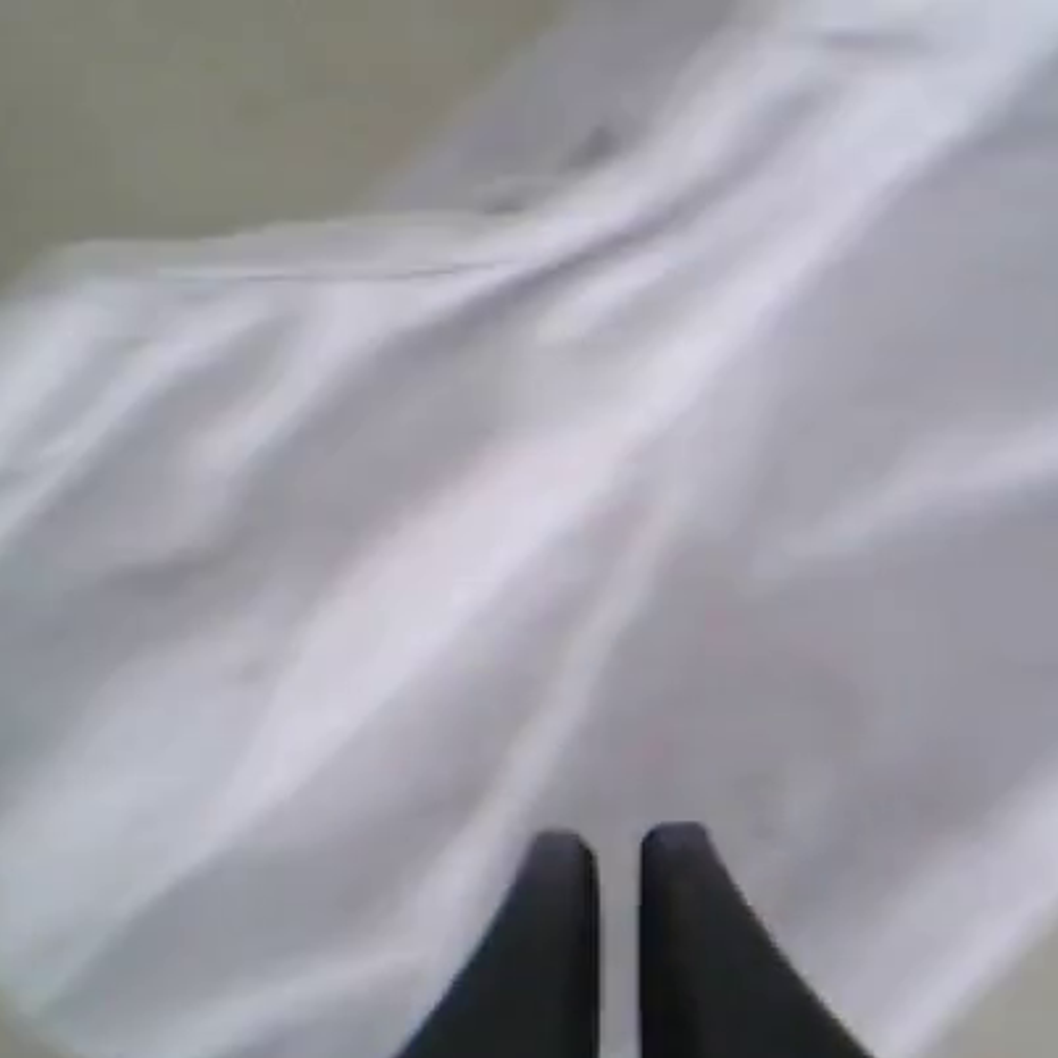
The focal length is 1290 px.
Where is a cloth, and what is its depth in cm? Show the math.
Location: (569, 527)
Edge pixels: (498, 91), (936, 1034)
Size in the image = sqrt((936 - 498)**2 + (1034 - 91)**2) = 1040 px
True size ~ 21.5 cm
Distance from the camera = focal length * true size / size in the image = 1290 * 21.5 / 1040 = 26.7 cm
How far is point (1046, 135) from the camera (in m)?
0.272
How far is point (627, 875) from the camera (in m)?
0.105
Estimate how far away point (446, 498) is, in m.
0.268
